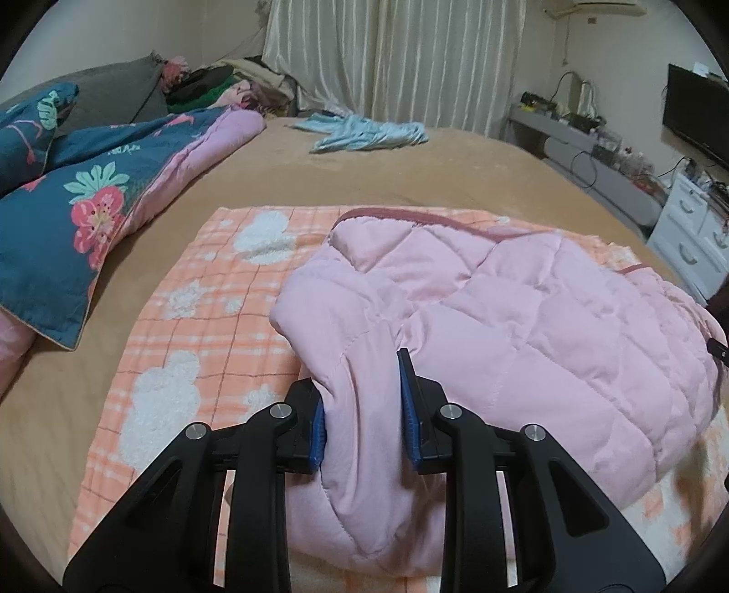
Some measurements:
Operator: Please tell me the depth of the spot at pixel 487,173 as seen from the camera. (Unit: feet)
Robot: 2.5 ft or so.
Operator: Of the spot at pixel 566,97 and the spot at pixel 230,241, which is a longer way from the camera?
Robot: The spot at pixel 566,97 is farther.
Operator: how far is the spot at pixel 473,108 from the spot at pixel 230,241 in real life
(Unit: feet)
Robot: roughly 8.6 ft
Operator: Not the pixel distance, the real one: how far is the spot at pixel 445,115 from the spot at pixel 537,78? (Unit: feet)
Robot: That's roughly 3.8 ft.
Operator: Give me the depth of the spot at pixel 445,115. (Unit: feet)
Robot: 7.0 ft, roughly.
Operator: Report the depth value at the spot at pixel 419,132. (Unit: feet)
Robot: It's 3.2 ft away.
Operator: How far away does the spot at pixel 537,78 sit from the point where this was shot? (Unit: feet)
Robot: 5.8 ft.
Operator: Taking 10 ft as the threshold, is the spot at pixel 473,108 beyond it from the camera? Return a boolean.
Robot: False
